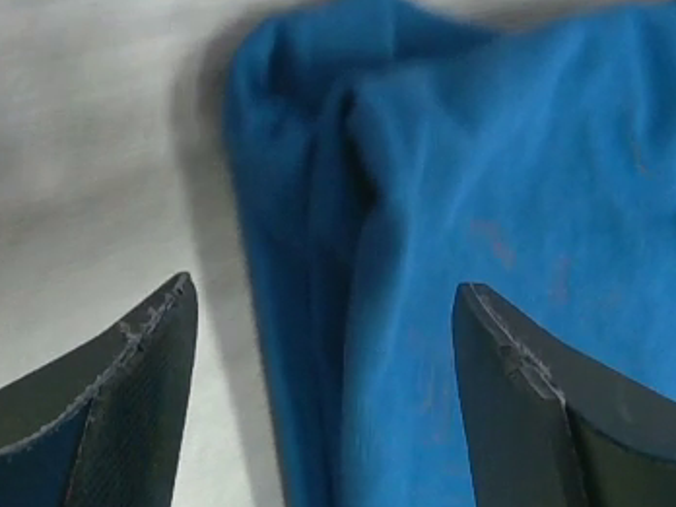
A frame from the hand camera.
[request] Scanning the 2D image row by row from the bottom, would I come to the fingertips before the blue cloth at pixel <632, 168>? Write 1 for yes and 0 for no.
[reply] 1
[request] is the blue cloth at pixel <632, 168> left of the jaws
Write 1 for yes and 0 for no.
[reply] 0
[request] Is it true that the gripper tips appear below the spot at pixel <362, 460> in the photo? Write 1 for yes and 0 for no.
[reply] 0
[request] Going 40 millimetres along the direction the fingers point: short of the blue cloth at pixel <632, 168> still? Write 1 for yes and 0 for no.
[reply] 1
